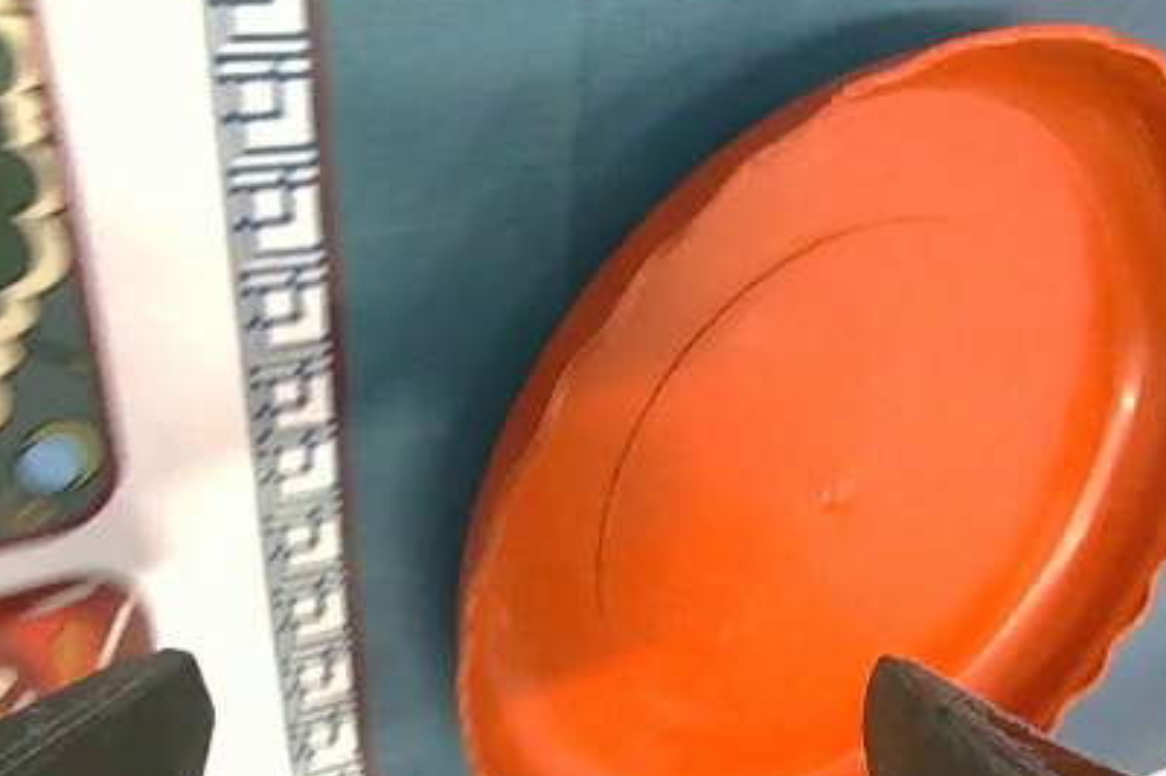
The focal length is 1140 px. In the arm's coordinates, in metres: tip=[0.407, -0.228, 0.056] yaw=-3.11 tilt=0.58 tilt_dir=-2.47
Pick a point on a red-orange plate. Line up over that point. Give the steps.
Red-orange plate: at (885, 399)
Going straight down, the gripper lands at: (451, 568)
Gap right in the image ~ 0.093 m
Gap up in the image ~ 0.003 m
Image right, in the arm's axes = (cos(yaw), sin(yaw)) = (cos(-3.11), sin(-3.11)) = (-1.000, -0.032)
Image up, in the arm's axes = (-sin(yaw), cos(yaw)) = (0.032, -1.000)
Move = gap right * image right + gap up * image up = 0.093 * (-1.000, -0.032) + 0.003 * (0.032, -1.000) = (-0.093, -0.006) m
Target = tip + move = (0.407, -0.228) + (-0.093, -0.006) = (0.314, -0.234) m
Length of the move = sqrt((-0.093)**2 + (-0.006)**2) = 0.093 m
Already lined up (within 0.02 m)? 0.093 >= 0.02, so no
